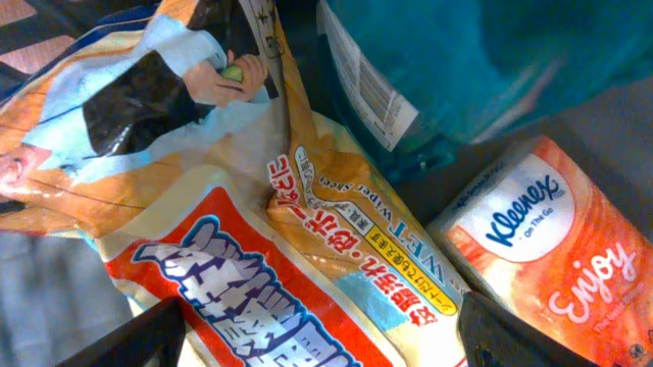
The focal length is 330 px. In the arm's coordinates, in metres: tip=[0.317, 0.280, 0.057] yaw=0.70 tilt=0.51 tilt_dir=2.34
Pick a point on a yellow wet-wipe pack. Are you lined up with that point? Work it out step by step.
Yellow wet-wipe pack: pixel (356, 275)
Where the gripper would land: (324, 301)
Gap right in the picture: about 0.009 m
Gap up in the picture: about 0.007 m
Picture right, in the arm's axes = (cos(yaw), sin(yaw)) = (cos(0.70), sin(0.70)) = (0.765, 0.644)
Picture up, in the arm's axes = (-sin(yaw), cos(yaw)) = (-0.644, 0.765)
Move = gap right * picture right + gap up * picture up = 0.009 * (0.765, 0.644) + 0.007 * (-0.644, 0.765) = (0.002, 0.011) m
Goal = tip + move = (0.317, 0.280) + (0.002, 0.011) = (0.319, 0.291) m
Length of the move = sqrt(0.002^2 + 0.011^2) = 0.011 m
Lined up (within 0.02 m)? 0.011 < 0.02, so yes
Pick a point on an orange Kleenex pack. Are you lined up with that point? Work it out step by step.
Orange Kleenex pack: pixel (552, 245)
Where the gripper would land: (324, 301)
Gap right in the picture: about 0.070 m
Gap up in the picture: about 0.015 m
Picture right, in the arm's axes = (cos(yaw), sin(yaw)) = (cos(0.70), sin(0.70)) = (0.765, 0.644)
Picture up, in the arm's axes = (-sin(yaw), cos(yaw)) = (-0.644, 0.765)
Move = gap right * picture right + gap up * picture up = 0.070 * (0.765, 0.644) + 0.015 * (-0.644, 0.765) = (0.044, 0.057) m
Goal = tip + move = (0.317, 0.280) + (0.044, 0.057) = (0.361, 0.337) m
Length of the move = sqrt(0.044^2 + 0.057^2) = 0.072 m
Lined up (within 0.02 m)? 0.072 >= 0.02, so no
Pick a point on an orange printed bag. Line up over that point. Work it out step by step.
Orange printed bag: pixel (134, 102)
Where the gripper would land: (324, 301)
Gap right in the picture: about -0.038 m
Gap up in the picture: about 0.048 m
Picture right, in the arm's axes = (cos(yaw), sin(yaw)) = (cos(0.70), sin(0.70)) = (0.765, 0.644)
Picture up, in the arm's axes = (-sin(yaw), cos(yaw)) = (-0.644, 0.765)
Move = gap right * picture right + gap up * picture up = -0.038 * (0.765, 0.644) + 0.048 * (-0.644, 0.765) = (-0.060, 0.012) m
Goal = tip + move = (0.317, 0.280) + (-0.060, 0.012) = (0.257, 0.292) m
Length of the move = sqrt((-0.060)^2 + 0.012^2) = 0.061 m
Already lined up (within 0.02 m)? 0.061 >= 0.02, so no
